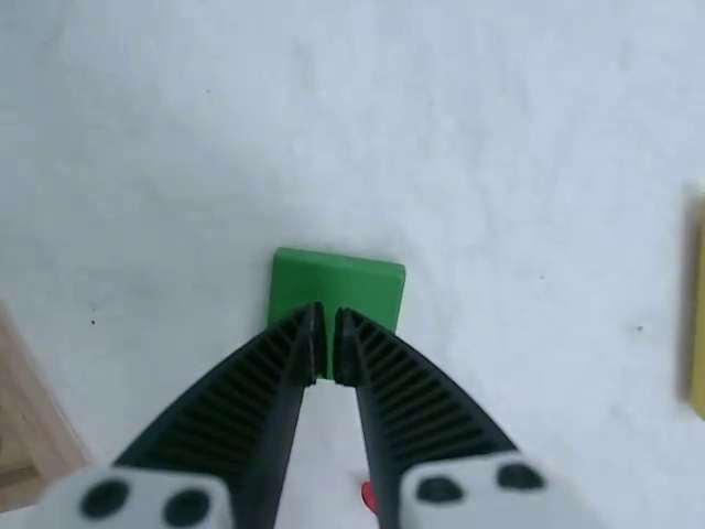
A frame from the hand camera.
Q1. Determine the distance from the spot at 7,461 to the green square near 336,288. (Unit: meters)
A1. The distance is about 0.124 m.

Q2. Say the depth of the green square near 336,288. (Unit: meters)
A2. It's roughly 0.134 m from the lens.

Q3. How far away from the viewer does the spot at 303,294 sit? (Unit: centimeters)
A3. 13.6 cm, roughly.

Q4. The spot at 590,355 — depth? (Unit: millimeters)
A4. About 145 mm from the camera.

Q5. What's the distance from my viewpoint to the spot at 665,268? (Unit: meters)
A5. 0.137 m.

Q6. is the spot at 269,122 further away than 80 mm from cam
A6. Yes.

